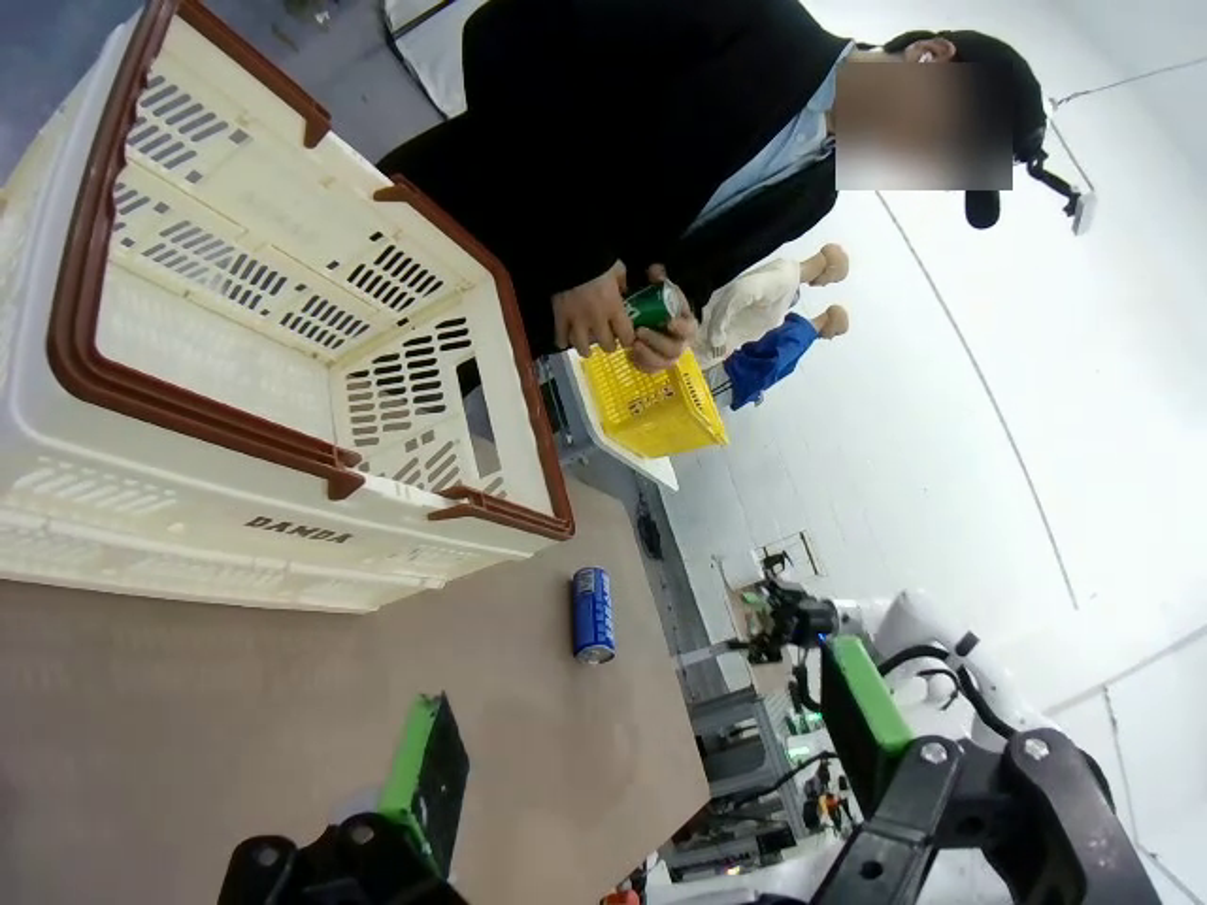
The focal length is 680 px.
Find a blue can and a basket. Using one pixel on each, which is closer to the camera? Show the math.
Blue can: at (593, 585), depth ~ 93.6 cm
Basket: at (246, 321), depth ~ 51.7 cm
Compare the depths: 51.7 < 93.6
Closer: basket
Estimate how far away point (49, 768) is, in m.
0.24
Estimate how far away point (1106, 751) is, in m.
3.16
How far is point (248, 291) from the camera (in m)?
0.48
